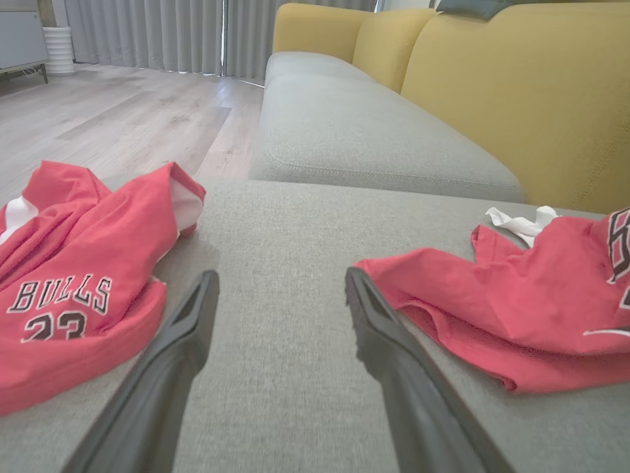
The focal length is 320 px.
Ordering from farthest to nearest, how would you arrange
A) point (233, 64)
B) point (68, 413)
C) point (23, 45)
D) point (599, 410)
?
1. point (233, 64)
2. point (23, 45)
3. point (599, 410)
4. point (68, 413)

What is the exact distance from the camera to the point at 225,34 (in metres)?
3.19

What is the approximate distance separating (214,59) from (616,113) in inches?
138.19

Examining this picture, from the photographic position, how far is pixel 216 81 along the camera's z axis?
3048mm

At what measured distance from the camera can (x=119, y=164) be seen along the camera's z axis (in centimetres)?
125.0

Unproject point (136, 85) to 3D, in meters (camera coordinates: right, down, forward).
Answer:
(-1.462, -1.251, 2.520)

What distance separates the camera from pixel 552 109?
0.70 meters

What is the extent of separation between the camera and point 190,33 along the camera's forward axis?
313.2cm

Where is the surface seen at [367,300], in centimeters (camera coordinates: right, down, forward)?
(1.5, 1.8, 9.1)

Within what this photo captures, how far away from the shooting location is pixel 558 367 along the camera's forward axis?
0.709 ft

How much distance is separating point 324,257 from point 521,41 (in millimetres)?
876

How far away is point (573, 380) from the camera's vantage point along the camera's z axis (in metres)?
0.21

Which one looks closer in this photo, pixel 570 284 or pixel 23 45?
pixel 570 284

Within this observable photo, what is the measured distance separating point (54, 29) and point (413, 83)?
285.8cm

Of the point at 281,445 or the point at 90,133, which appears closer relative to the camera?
the point at 281,445

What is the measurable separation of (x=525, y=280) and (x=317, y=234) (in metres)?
0.18

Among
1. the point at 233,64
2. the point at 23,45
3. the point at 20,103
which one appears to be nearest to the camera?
the point at 20,103

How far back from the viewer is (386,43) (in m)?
1.77

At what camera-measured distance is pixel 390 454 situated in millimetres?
162

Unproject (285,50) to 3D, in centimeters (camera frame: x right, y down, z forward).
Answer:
(-23.1, -145.8, 254.1)

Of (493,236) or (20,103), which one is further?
(20,103)

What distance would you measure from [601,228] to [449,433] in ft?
1.04

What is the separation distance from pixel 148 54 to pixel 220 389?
3.96 meters
